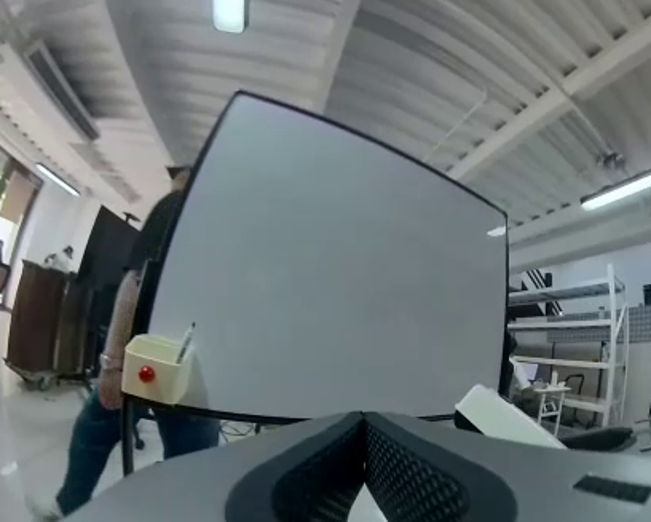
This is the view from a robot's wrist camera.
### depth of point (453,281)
Around 0.74 meters

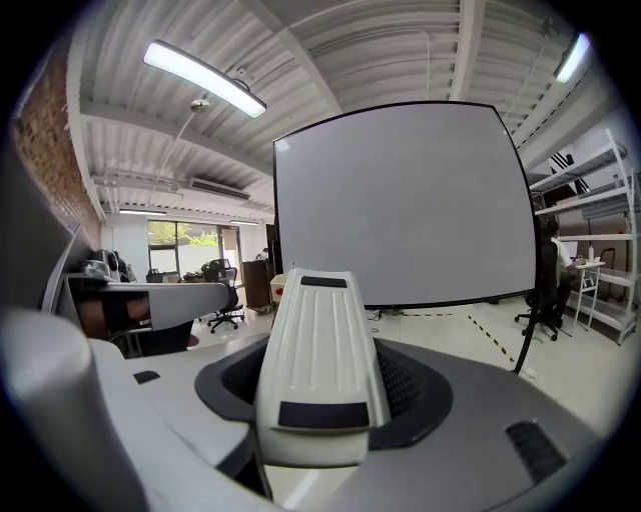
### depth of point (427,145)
Around 0.44 meters

